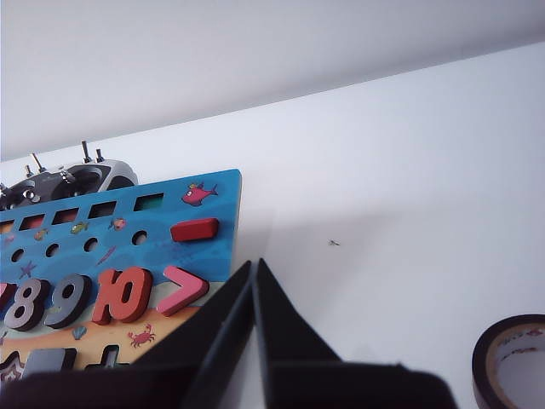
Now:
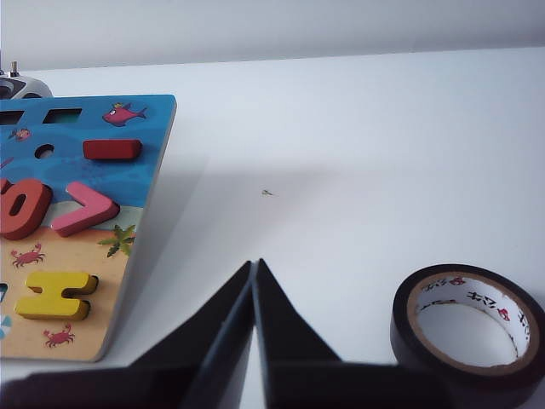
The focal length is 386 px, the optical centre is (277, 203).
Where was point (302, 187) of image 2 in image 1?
[366, 233]
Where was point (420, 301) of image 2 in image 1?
[498, 355]
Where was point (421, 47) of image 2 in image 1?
[468, 51]
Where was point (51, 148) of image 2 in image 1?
[144, 233]
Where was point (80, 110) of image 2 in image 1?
[162, 194]
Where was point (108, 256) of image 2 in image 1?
hidden
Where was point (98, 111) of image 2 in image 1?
[177, 193]
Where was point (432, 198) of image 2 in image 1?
[500, 233]
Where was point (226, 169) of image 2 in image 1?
[292, 222]
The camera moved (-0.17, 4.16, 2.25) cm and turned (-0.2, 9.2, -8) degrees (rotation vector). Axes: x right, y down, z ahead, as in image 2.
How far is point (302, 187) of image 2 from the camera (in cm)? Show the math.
In image 1: (366, 233)
Lens distortion: small
Without the rotation = (366, 233) rotated by (0.2, -9.2, 8) degrees = (298, 239)
Shift in y = 239 − 187 = 52 px
Pixels from centre = 239 − 203 = 36 px
Depth = (focal length × move down − pixels from centre × move ahead) / shift = (386 × 4.16 − 36 × 2.25) / 52 = (1605.76 − 81) / 52 = 1524.76 / 52 = 29.3 cm
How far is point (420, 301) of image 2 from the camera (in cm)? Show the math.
In image 1: (498, 355)
Lens distortion: small
Without the rotation = (498, 355) rotated by (0.2, -9.2, 8) degrees = (401, 366)
Shift in y = 366 − 301 = 65 px
Pixels from centre = 366 − 203 = 163 px
Depth = (focal length × move down − pixels from centre × move ahead) / shift = (386 × 4.16 − 163 × 2.25) / 65 = (1605.76 − 366.75) / 65 = 1239.01 / 65 = 19.1 cm
